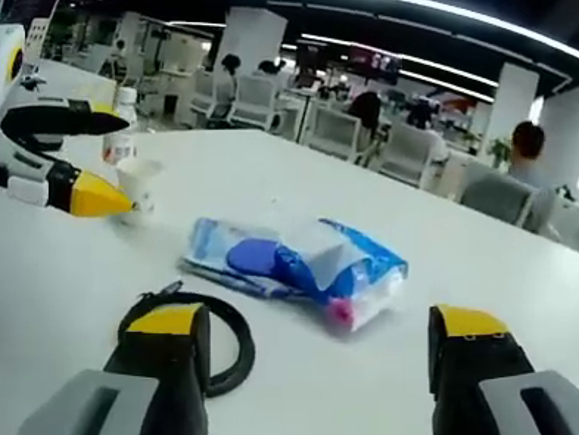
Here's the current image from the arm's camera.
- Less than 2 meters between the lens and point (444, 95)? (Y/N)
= N.
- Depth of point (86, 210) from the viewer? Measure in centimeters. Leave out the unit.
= 18.2
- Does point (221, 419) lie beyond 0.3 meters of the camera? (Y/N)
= N.
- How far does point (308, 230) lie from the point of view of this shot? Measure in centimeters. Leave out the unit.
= 36.7
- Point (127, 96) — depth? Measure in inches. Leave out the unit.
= 15.7
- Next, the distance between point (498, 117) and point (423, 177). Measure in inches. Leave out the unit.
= 106.1
